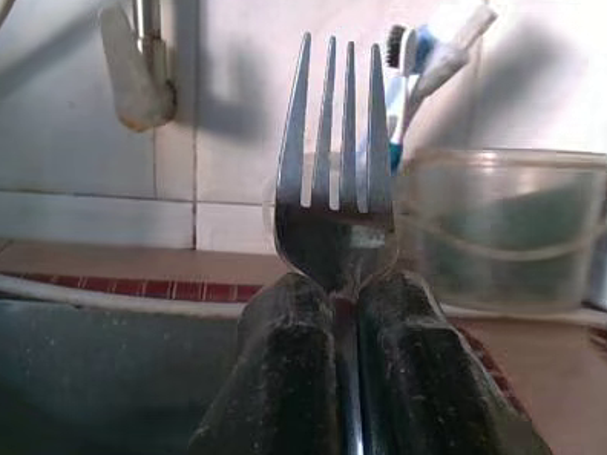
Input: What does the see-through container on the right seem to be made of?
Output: It seems to be made of clear plastic.
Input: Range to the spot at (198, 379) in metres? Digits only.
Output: 0.382
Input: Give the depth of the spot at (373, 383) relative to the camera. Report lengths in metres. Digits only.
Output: 0.073
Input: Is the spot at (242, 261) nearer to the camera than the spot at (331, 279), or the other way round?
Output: spot at (331, 279)
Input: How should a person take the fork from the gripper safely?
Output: Hold it by the handle and keep your fingers away from the pointed tines.
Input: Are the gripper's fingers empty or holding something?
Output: Holding something
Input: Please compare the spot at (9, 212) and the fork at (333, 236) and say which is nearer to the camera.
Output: fork at (333, 236)
